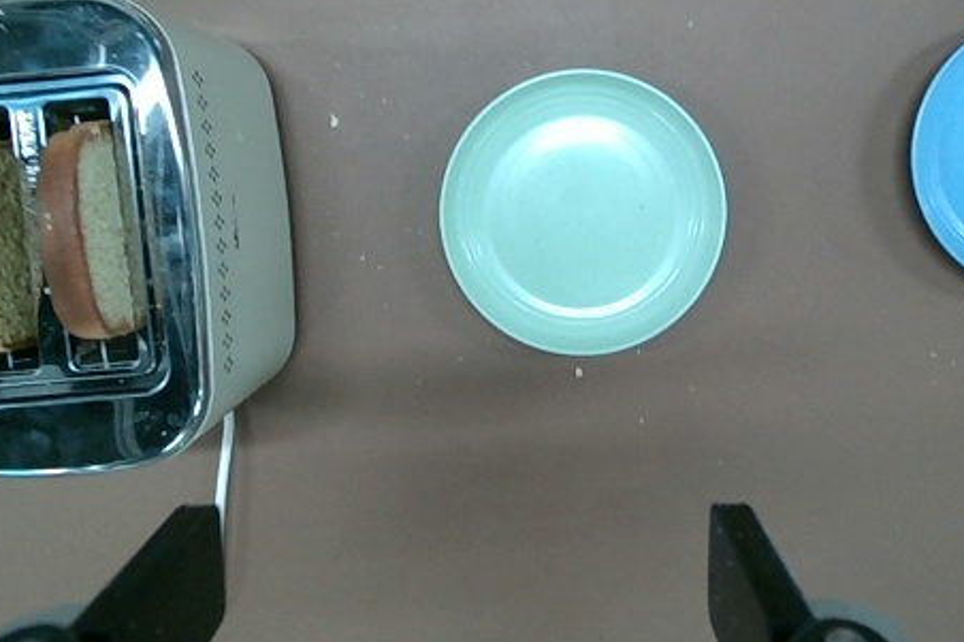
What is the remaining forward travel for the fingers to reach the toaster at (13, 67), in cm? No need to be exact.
26
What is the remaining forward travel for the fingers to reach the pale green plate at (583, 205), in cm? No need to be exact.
43
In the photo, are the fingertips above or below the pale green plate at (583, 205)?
below
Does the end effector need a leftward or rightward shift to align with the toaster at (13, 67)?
left
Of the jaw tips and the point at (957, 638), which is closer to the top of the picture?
the jaw tips
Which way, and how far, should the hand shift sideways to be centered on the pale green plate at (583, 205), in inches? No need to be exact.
2 right
